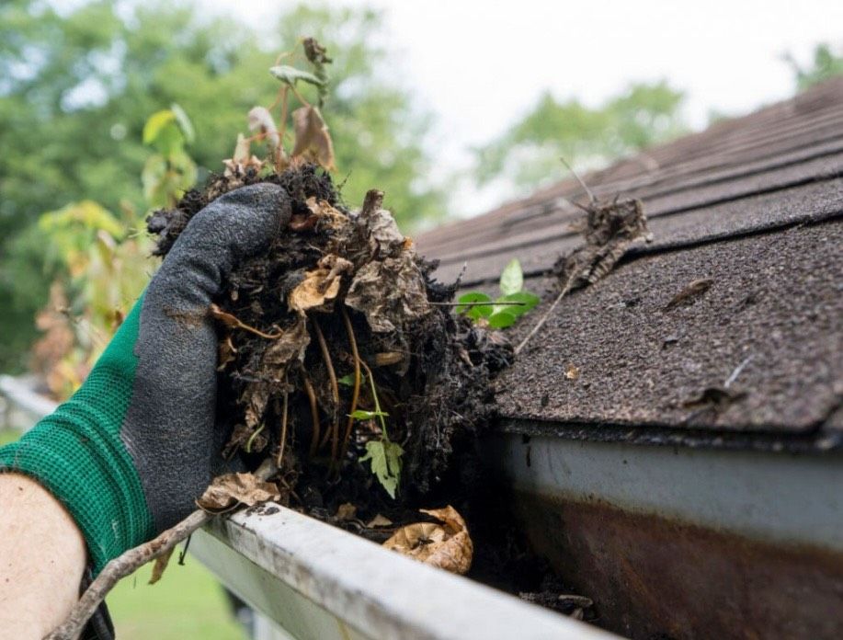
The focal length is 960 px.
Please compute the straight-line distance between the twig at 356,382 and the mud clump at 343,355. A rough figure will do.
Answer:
2 cm
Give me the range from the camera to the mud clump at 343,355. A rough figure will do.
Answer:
55 cm
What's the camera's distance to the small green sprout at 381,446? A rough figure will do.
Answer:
54 cm
